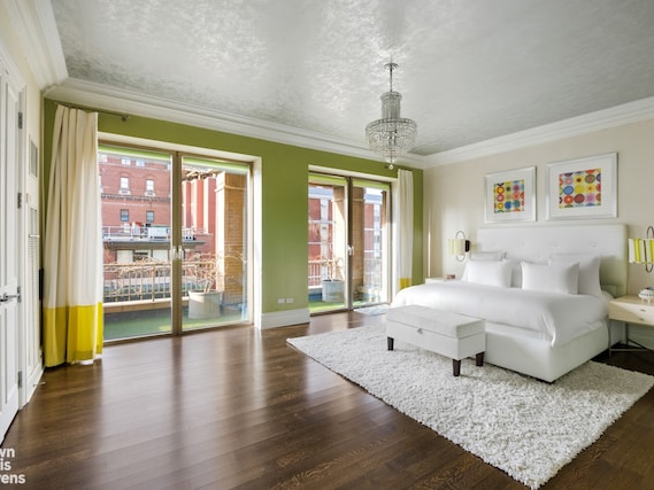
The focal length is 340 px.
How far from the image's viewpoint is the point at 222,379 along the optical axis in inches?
122

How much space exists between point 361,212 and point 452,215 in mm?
1625

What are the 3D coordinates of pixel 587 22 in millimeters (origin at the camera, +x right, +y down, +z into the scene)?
(1891, -1615, 2384)

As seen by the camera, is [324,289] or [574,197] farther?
[324,289]

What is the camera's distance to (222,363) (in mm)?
3499

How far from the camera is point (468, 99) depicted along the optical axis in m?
3.80

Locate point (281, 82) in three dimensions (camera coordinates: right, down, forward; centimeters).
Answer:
(-46, -166, 349)

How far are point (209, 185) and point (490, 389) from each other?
4.20 meters

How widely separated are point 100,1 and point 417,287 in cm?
394

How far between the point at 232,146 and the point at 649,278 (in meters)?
5.31

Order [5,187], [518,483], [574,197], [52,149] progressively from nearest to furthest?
[518,483], [5,187], [52,149], [574,197]

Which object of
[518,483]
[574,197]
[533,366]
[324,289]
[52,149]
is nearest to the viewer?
[518,483]

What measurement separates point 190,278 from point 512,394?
3.95 m

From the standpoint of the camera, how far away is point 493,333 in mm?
3168

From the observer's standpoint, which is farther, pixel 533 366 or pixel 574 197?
pixel 574 197

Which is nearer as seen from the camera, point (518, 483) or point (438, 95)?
point (518, 483)

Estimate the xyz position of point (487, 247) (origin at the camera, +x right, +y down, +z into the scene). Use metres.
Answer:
(2.56, 0.04, 5.29)

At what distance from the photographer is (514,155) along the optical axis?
16.5 ft

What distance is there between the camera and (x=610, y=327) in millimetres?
3645

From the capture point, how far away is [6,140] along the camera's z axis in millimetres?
2290

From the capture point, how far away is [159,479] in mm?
1803

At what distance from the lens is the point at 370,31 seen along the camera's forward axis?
2.58 meters

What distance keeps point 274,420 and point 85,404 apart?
1.49 m
